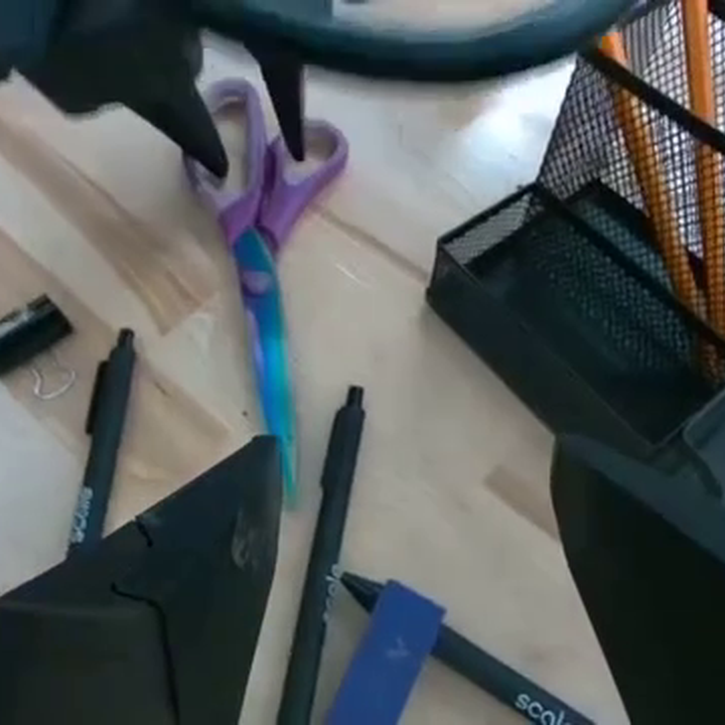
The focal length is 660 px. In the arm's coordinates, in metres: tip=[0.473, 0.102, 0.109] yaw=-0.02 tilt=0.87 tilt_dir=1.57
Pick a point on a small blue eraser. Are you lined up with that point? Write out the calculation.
Small blue eraser: at (397, 643)
Going straight down, the gripper lands at: (413, 591)
Error right in the image ≈ -0.006 m
Error up in the image ≈ -0.015 m
Image right, in the arm's axes = (cos(yaw), sin(yaw)) = (cos(-0.02), sin(-0.02)) = (1.000, -0.020)
Image up, in the arm's axes = (-sin(yaw), cos(yaw)) = (0.020, 1.000)
Move = error right * image right + error up * image up = -0.006 * (1.000, -0.020) + (-0.015) * (0.020, 1.000) = (-0.006, -0.015) m
New position = tip + move = (0.473, 0.102) + (-0.006, -0.015) = (0.467, 0.087) m
Length of the move = sqrt((-0.006)^2 + (-0.015)^2) = 0.016 m
Lined up (within 0.02 m)? 0.016 < 0.02, so yes
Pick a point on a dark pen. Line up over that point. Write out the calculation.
Dark pen: at (468, 661)
Going straight down, the gripper lands at: (413, 591)
Error right in the image ≈ 0.015 m
Error up in the image ≈ -0.021 m
Image right, in the arm's axes = (cos(yaw), sin(yaw)) = (cos(-0.02), sin(-0.02)) = (1.000, -0.020)
Image up, in the arm's axes = (-sin(yaw), cos(yaw)) = (0.020, 1.000)
Move = error right * image right + error up * image up = 0.015 * (1.000, -0.020) + (-0.021) * (0.020, 1.000) = (0.015, -0.021) m
New position = tip + move = (0.473, 0.102) + (0.015, -0.021) = (0.488, 0.081) m
Length of the move = sqrt(0.015^2 + (-0.021)^2) = 0.026 m
Lined up before moving (within 0.02 m)? 0.026 >= 0.02, so no
